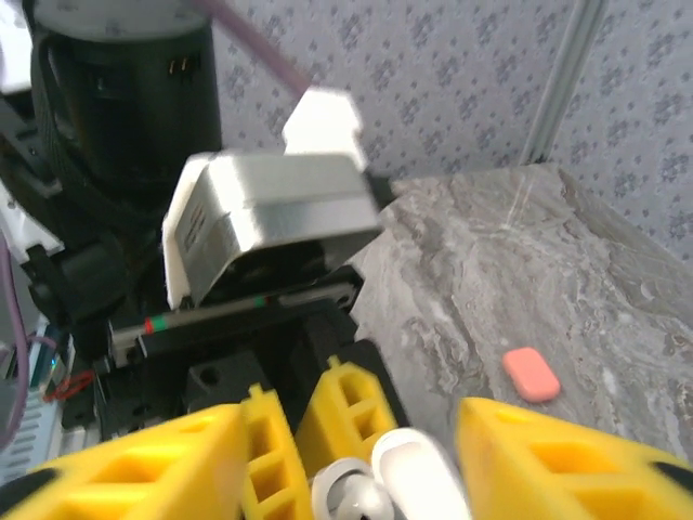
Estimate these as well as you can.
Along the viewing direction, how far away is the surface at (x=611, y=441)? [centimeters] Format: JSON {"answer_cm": 7.0}
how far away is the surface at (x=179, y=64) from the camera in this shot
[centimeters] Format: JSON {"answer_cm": 14.5}
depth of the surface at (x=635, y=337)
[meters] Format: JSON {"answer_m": 0.503}
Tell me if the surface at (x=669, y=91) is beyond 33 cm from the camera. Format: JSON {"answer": true}
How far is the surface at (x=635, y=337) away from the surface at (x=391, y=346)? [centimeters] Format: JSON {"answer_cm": 29.8}
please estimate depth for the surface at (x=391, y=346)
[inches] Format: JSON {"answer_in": 18.7}
